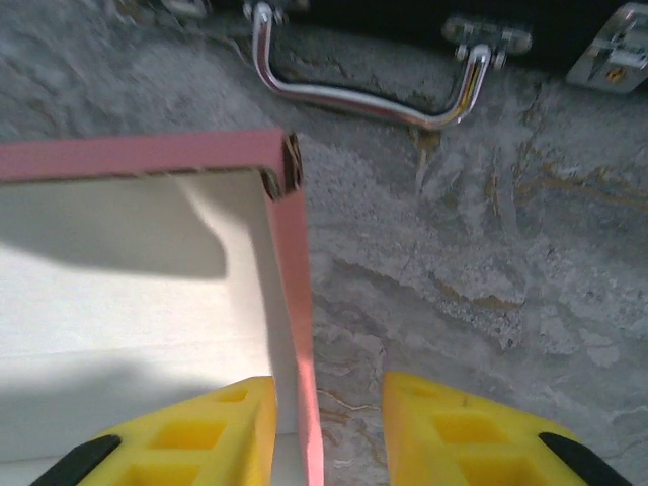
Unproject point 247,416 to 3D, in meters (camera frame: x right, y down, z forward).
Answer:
(-0.014, 0.031, 0.071)

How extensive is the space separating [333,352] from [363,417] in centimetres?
2.9

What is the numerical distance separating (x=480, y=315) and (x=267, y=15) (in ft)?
0.52

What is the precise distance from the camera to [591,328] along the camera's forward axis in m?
0.16

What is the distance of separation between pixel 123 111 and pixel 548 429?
22.5cm

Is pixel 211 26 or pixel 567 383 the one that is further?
pixel 211 26

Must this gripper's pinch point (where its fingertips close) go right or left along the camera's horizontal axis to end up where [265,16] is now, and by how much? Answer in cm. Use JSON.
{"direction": "left", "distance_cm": 2.7}

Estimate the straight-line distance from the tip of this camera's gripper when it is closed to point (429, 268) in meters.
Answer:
0.09

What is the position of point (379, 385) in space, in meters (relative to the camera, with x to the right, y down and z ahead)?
(0.022, 0.059, 0.164)

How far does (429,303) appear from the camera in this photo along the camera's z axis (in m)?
0.17

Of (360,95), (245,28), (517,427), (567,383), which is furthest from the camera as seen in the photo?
(245,28)

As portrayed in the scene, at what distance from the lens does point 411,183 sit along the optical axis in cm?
18.0

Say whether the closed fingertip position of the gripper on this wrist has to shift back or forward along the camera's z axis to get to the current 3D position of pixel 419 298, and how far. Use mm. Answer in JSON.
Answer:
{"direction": "forward", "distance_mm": 76}

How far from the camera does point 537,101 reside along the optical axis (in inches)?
7.12

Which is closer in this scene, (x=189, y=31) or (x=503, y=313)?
(x=503, y=313)

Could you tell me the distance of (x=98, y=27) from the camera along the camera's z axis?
0.22m

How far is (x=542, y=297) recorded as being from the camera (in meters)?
0.16

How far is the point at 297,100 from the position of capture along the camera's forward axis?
0.20 meters

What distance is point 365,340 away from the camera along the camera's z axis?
16.8 centimetres

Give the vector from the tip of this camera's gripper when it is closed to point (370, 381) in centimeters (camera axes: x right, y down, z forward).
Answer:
(1.8, 2.2, 7.1)

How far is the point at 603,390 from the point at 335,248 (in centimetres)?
12.1

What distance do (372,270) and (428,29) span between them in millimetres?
107

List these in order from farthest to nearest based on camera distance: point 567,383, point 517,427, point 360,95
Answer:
point 360,95
point 567,383
point 517,427

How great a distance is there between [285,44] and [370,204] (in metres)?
0.10

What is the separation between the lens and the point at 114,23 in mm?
220

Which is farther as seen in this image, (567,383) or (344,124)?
(344,124)

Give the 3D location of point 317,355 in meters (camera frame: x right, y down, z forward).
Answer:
(-0.003, 0.048, 0.169)
